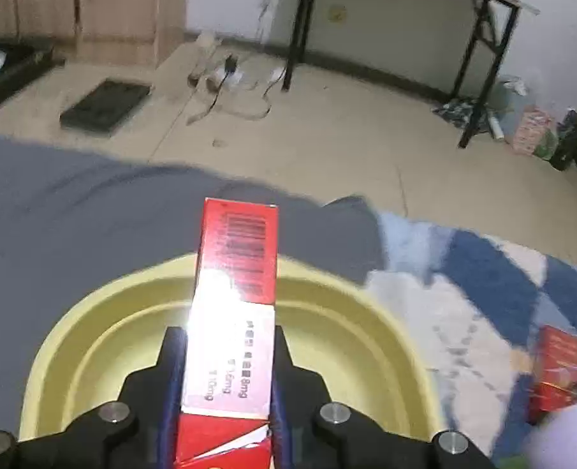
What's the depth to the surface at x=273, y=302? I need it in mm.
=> about 109 millimetres
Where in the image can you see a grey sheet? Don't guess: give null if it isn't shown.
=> x=21, y=228
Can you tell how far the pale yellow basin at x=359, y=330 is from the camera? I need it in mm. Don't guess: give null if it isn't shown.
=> about 283 millimetres
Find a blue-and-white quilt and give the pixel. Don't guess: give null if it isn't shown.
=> x=486, y=288
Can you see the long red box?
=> yes
